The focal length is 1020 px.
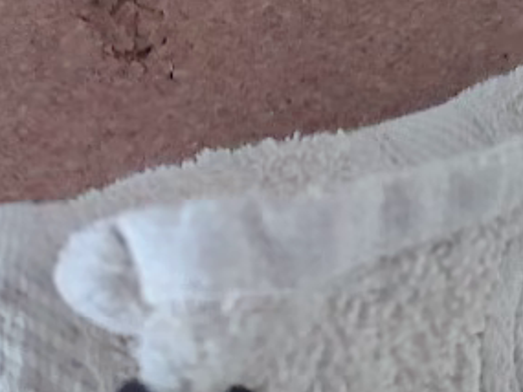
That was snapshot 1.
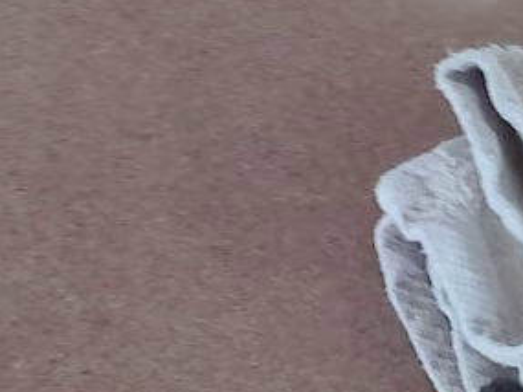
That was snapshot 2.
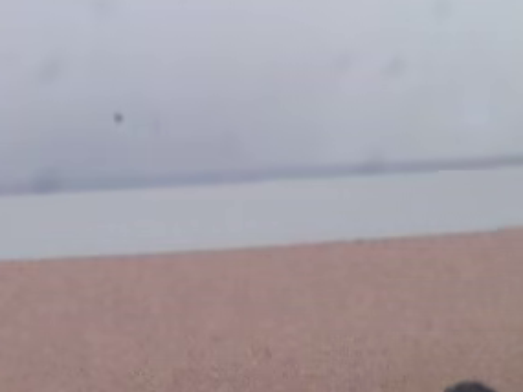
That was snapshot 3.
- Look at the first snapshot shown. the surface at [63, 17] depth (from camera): 0.178 m
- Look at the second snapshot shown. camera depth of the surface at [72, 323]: 0.263 m
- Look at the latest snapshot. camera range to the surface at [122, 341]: 0.391 m
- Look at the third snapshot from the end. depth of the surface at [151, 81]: 0.180 m
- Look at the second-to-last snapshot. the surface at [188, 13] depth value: 0.306 m
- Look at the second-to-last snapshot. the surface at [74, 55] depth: 0.288 m
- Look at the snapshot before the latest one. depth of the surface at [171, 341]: 0.271 m
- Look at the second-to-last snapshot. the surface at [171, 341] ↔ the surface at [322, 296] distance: 0.047 m
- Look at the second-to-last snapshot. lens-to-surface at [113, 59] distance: 0.292 m
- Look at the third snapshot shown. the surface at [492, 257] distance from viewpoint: 0.460 m
